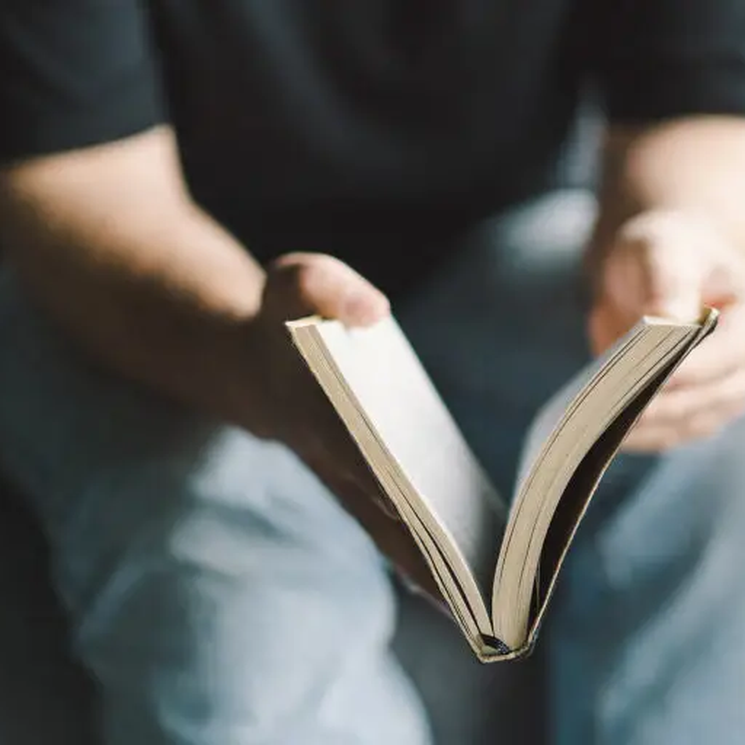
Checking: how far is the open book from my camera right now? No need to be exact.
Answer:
72 centimetres
